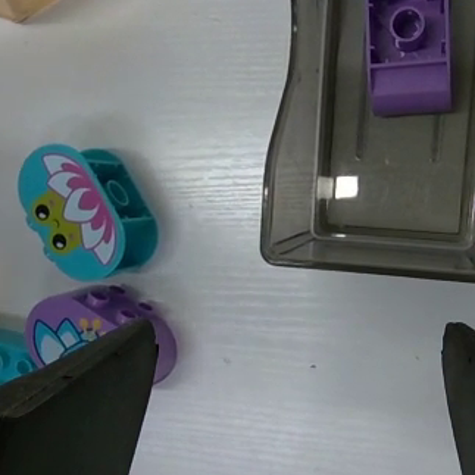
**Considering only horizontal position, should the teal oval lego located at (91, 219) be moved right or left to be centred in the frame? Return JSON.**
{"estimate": "right"}

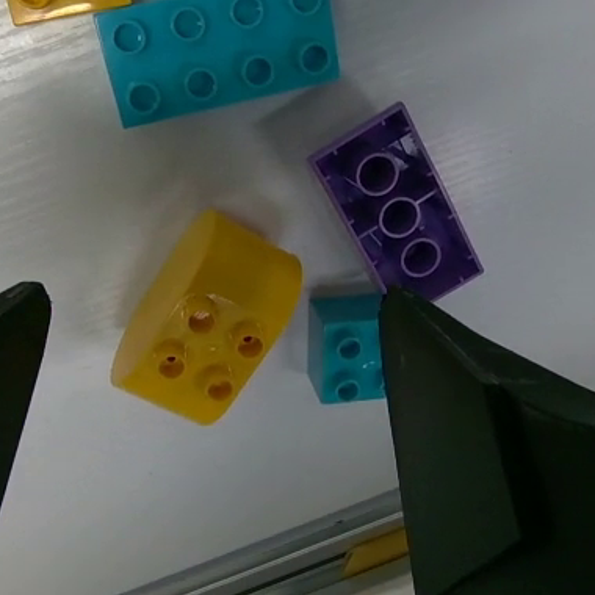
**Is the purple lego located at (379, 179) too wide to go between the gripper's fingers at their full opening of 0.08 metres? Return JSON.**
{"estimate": false}

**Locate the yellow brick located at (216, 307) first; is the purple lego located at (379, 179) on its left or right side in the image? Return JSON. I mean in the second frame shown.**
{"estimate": "right"}

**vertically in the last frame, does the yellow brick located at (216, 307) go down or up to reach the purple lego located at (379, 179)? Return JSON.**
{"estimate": "up"}

